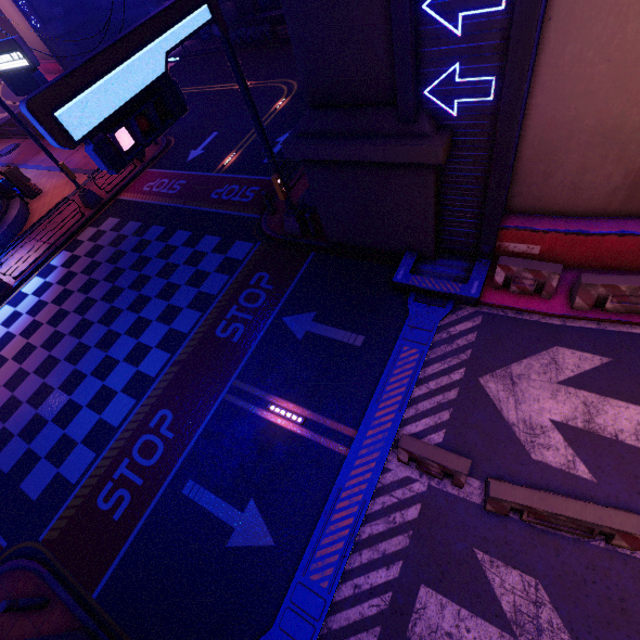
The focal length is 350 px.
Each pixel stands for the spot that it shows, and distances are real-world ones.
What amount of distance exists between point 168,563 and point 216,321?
708 centimetres

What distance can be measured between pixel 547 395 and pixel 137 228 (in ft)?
60.0

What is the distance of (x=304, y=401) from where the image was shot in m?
9.61

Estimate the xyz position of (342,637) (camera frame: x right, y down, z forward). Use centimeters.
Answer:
(42, 613, 655)

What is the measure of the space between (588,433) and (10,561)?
1453 centimetres

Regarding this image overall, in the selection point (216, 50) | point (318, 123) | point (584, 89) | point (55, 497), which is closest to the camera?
point (584, 89)

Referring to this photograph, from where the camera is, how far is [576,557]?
6.38 m

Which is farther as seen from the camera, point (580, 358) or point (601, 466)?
point (580, 358)

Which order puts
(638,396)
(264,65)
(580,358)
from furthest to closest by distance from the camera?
(264,65) > (580,358) > (638,396)

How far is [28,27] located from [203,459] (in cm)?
5666

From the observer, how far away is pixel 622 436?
728 cm

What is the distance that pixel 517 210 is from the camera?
962 cm

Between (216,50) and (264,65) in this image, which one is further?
(216,50)

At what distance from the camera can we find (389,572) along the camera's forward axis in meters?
6.95

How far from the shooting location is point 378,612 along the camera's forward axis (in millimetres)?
6634

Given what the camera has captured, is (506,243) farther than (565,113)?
Yes

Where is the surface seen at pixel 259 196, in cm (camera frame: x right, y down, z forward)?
(-279, -565, 1613)

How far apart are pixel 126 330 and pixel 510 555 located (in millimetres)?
13568

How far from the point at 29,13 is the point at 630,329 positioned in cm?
5760

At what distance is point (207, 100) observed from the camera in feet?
82.1

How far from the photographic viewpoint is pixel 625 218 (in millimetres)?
8686

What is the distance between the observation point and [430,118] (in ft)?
26.1

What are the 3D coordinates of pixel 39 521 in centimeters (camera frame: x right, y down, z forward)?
(-788, 566, 958)
